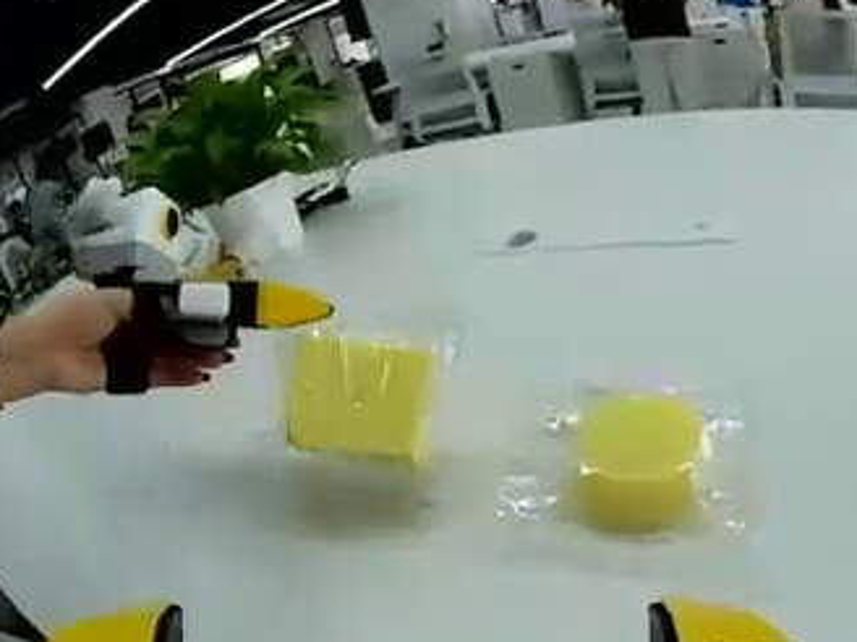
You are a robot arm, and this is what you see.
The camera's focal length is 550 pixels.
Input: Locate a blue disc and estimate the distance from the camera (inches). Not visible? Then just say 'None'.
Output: None
